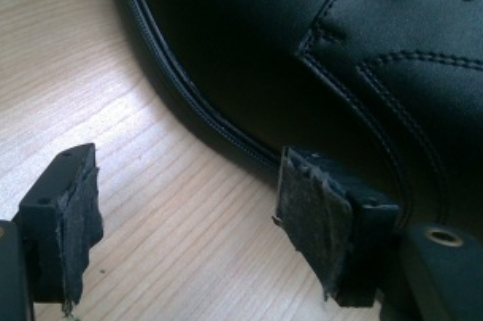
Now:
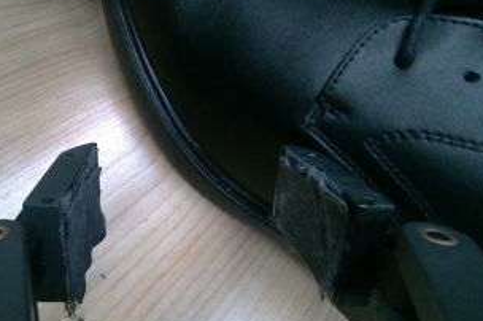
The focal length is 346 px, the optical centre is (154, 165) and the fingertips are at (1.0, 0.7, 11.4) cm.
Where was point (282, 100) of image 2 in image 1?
[277, 29]
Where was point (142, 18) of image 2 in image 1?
out of view
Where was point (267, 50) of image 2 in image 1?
out of view
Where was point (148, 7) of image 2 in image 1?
out of view
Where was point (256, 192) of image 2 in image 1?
[254, 133]
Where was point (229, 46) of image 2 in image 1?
out of view
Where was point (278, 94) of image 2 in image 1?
[274, 23]
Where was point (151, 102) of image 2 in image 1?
[149, 44]
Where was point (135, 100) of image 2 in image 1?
[132, 43]
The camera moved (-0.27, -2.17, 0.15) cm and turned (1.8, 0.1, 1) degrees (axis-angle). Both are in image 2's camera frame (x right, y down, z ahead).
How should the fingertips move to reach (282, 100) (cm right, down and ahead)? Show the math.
Same point in image 1: (277, 29)
Lens distortion: small
Without the rotation = (277, 29) rotated by (-1.8, -0.1, -1) degrees = (273, 39)
Parallax in y = 39 − 100 = -61 px
Pixels from centre = 39 − 165 = -126 px
Depth = (focal length × move down − pixels from centre × move ahead) ÷ parallax = (346 × (-2.17) − (-126) × 0.15) ÷ (-61) = (-750.82 − (-18.9)) ÷ (-61) = -731.92 ÷ (-61) = 12.0 cm
Right of the camera = (x − centre x) × depth ÷ focal length = (282 − 154) × 12.0 ÷ 346 = 4.4 cm
Down from the camera = (y − centre y) × depth ÷ focal length = (100 − 165) × 12.0 ÷ 346 = -2.3 cm
From the fingertips = (right, down, depth) − fingertips = (4.4, -2.3, 12.0) − (1.0, 0.7, 11.4) = (3.4, -3.0, 0.6) cm
Between the fingers? no
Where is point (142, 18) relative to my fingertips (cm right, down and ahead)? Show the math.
Same point in image 1: out of view, so can't triangulate
Depth by eye ≈ 14.7 cm
Right of the camera = (x − centre x) × depth ÷ focal length = (142 − 154) × 14.7 ÷ 346 = -0.5 cm
Down from the camera = (y − centre y) × depth ÷ focal length = (18 − 165) × 14.7 ÷ 346 = -6.2 cm
From the fingertips = (right, down, depth) − fingertips = (-0.5, -6.2, 14.7) − (1.0, 0.7, 11.4) = (-1.5, -6.9, 3.3) cm
Between the fingers? no
